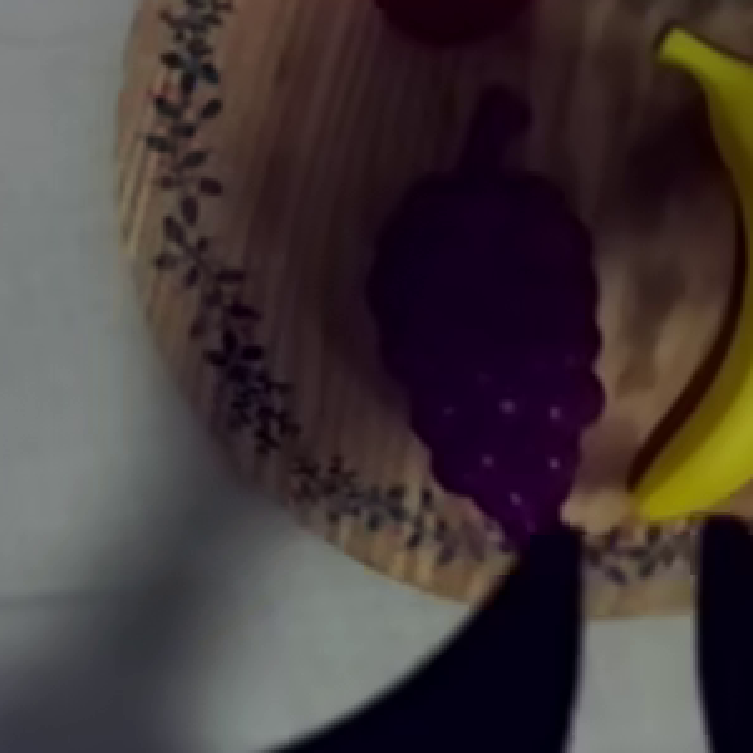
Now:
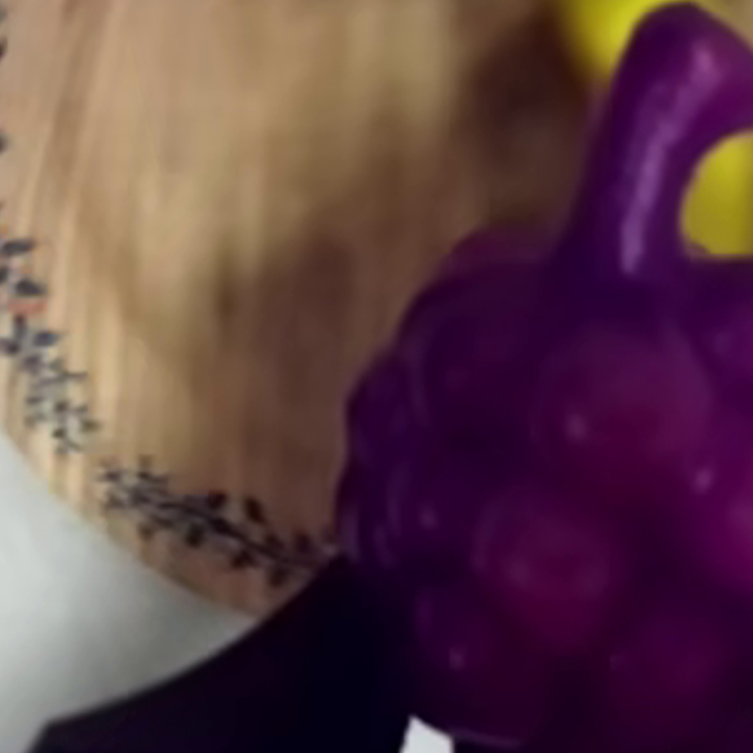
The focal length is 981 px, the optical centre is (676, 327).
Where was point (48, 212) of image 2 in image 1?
[259, 255]
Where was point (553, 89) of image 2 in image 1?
[693, 171]
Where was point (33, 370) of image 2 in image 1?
[239, 380]
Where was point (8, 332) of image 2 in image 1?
[217, 348]
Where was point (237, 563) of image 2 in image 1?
[407, 541]
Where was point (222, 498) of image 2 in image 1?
[399, 488]
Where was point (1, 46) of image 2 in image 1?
[217, 104]
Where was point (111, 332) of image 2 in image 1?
[312, 351]
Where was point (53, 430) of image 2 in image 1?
[254, 430]
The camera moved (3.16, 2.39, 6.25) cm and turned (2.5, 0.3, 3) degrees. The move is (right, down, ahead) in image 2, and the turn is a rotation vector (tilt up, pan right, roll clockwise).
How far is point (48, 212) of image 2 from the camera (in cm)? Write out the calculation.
Match in image 1: (259, 255)
Lens distortion: too large to triangulate
Estimated depth ≈ 20.5 cm
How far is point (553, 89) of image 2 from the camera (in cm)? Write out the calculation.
Match in image 1: (693, 171)
Lens distortion: small
Corrected for the turn = (693, 171) rotated by (-2.5, -0.3, -3) degrees = (681, 214)
Shift in x = 681 − 553 = 128 px
Pixels from centre = 681 − 676 = 5 px
Depth = (focal length × move right − pixels from centre × move ahead) ÷ shift = (981 × 3.16 − 5 × 6.25) ÷ 128 = (3099.96 − 31.25) ÷ 128 = 3068.71 ÷ 128 = 24.0 cm
